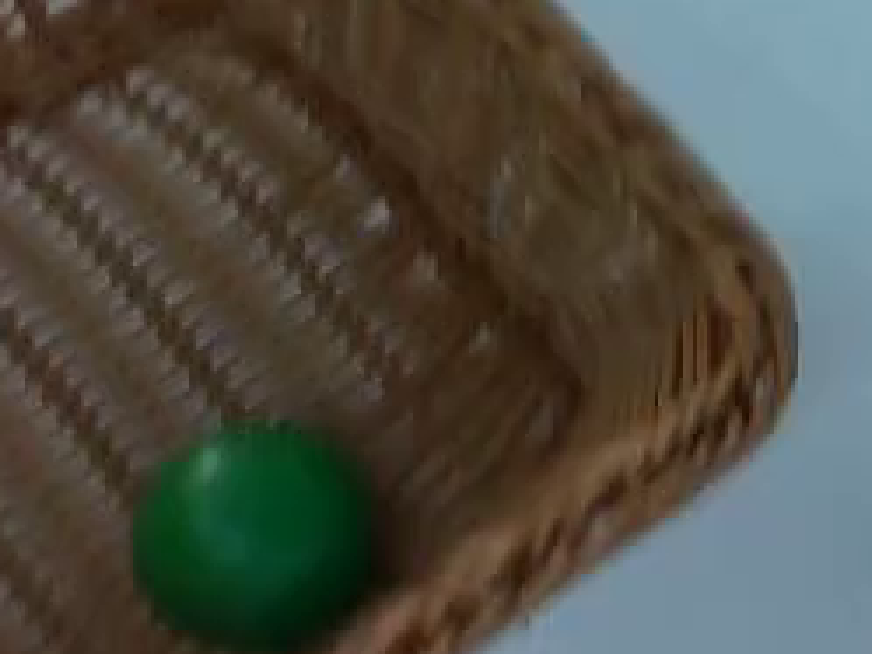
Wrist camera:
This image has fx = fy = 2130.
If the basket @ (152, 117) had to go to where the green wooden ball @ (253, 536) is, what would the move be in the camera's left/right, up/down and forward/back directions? right by 47 millimeters, then down by 109 millimeters, then back by 103 millimeters
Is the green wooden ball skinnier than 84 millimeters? yes
